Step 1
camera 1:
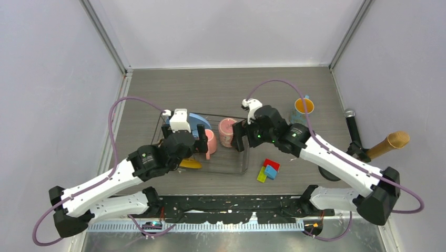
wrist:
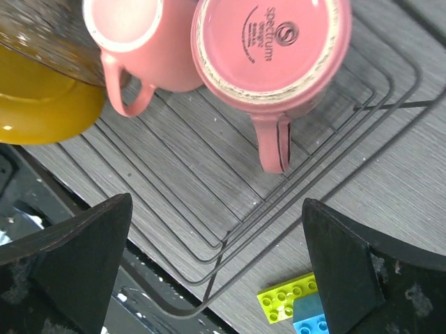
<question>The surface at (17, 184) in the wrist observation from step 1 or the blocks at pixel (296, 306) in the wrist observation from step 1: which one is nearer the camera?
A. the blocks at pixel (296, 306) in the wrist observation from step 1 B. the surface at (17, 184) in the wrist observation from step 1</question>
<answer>A</answer>
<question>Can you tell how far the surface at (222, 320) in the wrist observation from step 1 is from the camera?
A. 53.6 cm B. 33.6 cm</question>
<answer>B</answer>
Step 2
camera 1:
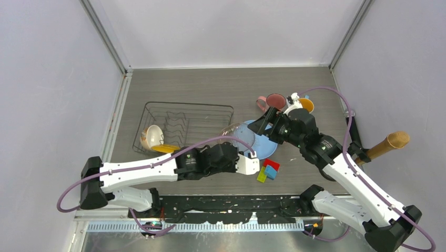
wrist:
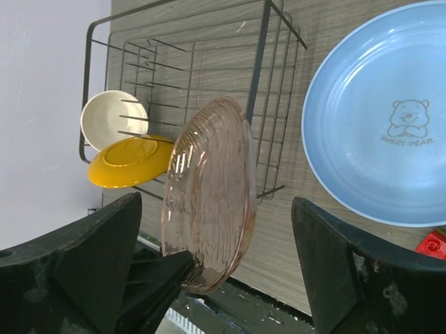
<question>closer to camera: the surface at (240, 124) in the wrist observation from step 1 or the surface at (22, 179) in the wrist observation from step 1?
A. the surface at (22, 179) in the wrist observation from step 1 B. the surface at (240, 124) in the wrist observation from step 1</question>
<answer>B</answer>
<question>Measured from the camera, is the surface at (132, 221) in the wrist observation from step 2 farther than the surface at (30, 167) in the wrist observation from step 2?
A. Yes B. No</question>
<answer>B</answer>
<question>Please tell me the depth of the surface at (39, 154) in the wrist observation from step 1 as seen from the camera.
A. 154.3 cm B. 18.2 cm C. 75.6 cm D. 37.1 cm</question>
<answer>D</answer>
